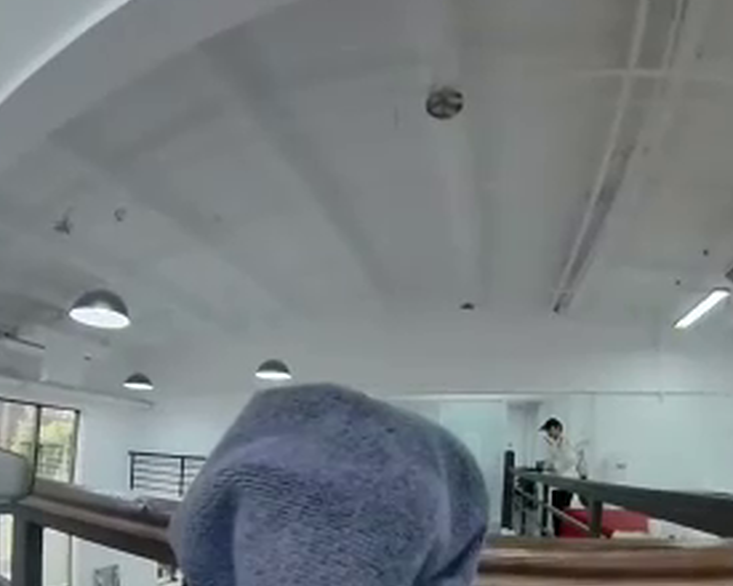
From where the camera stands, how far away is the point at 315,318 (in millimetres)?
7229

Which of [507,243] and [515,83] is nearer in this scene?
[515,83]

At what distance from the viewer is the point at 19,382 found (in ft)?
16.903

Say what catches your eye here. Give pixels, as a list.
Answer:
- rail (702,560)

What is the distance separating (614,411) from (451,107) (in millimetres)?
5240

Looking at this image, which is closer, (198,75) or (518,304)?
(198,75)

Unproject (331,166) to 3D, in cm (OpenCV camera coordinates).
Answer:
(-30.2, -117.9, 382.7)

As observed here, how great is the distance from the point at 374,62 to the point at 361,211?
180.9cm

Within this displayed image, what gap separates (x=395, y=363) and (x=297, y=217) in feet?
10.377

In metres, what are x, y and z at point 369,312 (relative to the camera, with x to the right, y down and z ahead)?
(0.050, 0.332, 6.984)

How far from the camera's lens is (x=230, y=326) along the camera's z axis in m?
7.319

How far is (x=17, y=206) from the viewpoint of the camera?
3473 mm

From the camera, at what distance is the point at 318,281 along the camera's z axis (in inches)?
233.45

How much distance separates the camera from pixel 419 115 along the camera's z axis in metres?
3.258

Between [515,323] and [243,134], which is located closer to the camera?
[243,134]

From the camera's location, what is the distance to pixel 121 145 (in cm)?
320.7

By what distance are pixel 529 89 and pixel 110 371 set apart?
8.134 m

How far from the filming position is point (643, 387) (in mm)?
5374
